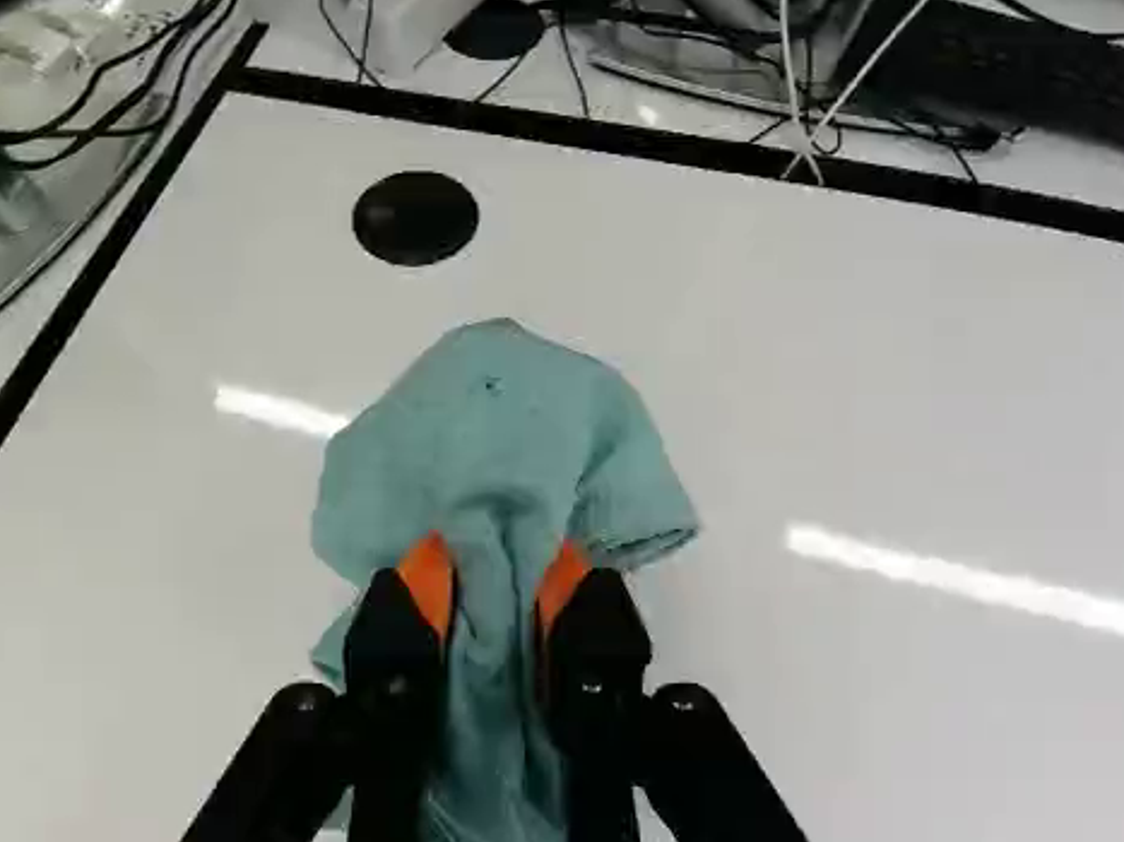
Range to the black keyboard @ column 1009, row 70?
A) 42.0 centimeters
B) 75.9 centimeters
A
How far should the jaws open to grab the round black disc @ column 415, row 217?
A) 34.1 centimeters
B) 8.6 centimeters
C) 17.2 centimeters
B
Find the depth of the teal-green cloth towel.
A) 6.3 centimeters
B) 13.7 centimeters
B
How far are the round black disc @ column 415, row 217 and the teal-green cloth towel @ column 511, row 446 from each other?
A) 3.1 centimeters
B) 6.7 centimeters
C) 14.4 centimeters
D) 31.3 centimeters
D
